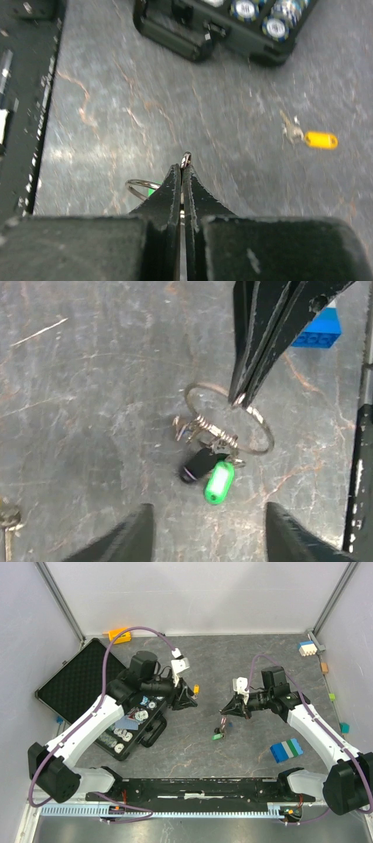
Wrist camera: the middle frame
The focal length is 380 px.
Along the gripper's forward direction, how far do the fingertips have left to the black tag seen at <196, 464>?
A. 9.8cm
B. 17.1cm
B.
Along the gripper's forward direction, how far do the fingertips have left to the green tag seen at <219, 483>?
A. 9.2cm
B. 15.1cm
B.
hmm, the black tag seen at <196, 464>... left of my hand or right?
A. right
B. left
B.
